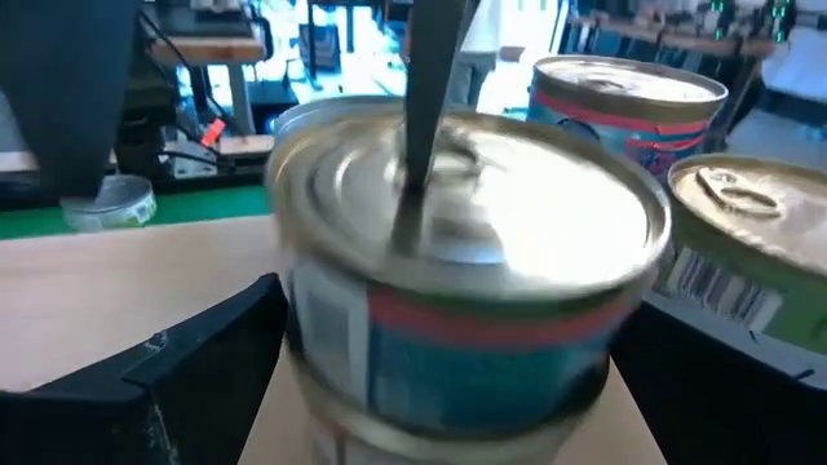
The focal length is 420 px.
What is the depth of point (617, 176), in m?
0.102
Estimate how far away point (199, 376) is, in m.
0.070
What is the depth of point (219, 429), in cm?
7.6
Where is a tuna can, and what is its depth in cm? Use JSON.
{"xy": [463, 292], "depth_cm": 6.8}
